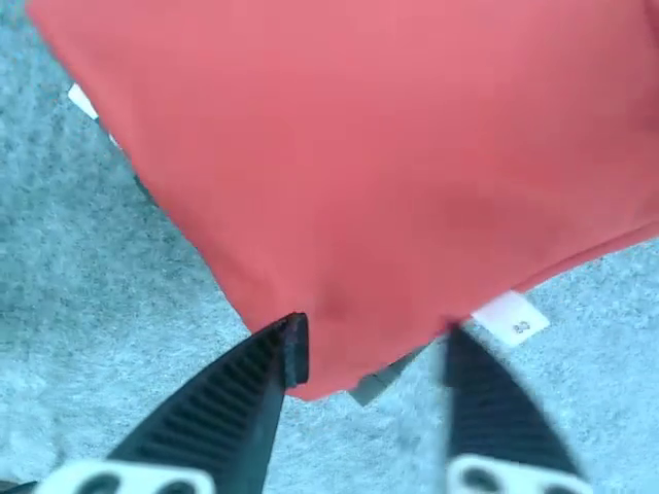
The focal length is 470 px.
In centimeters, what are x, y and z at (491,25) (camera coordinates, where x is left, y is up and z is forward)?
(-5.8, 7.6, 16.3)

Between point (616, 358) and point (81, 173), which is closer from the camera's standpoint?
point (81, 173)

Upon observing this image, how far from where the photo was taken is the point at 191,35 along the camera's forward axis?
0.166 metres

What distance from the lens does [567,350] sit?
9.68 inches

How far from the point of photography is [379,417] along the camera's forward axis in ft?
0.825

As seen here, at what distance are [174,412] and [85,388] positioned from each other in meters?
0.164

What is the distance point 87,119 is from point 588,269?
0.752ft

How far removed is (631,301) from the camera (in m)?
0.236

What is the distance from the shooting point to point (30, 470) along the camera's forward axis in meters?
0.243

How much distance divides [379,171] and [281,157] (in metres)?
0.038

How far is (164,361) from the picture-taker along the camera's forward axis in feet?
0.733

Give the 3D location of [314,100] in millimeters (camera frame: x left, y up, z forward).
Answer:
(4, 54, 175)

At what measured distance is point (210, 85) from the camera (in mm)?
172

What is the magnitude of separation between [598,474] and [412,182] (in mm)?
246

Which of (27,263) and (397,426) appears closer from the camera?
(27,263)

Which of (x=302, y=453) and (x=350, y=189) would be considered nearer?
(x=350, y=189)

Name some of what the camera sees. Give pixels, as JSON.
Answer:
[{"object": "white label", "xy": [512, 320]}]

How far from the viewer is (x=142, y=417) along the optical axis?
0.776 feet
